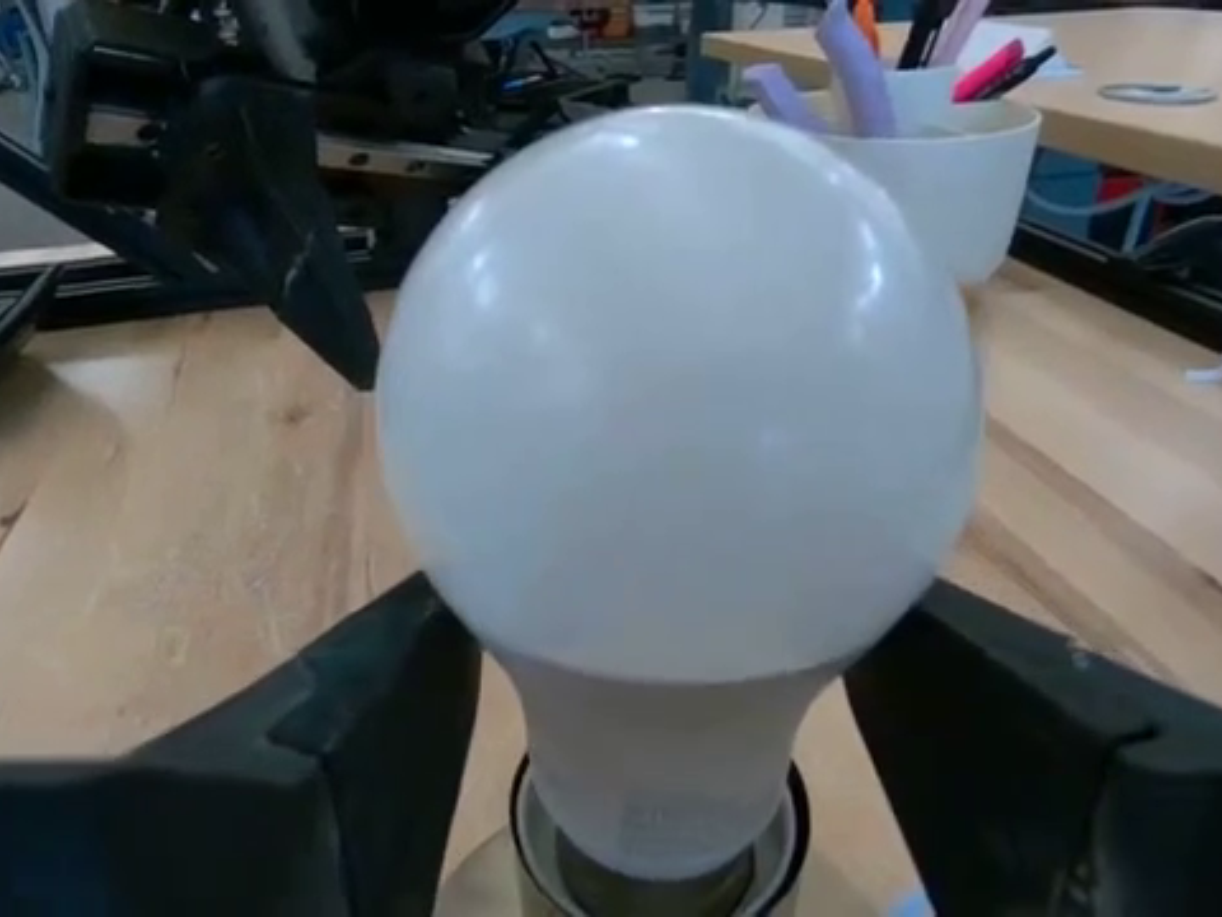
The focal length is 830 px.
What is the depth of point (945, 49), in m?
0.413
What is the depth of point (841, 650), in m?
0.071
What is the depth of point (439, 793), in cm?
8.6
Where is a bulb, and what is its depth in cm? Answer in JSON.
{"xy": [681, 383], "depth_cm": 6.3}
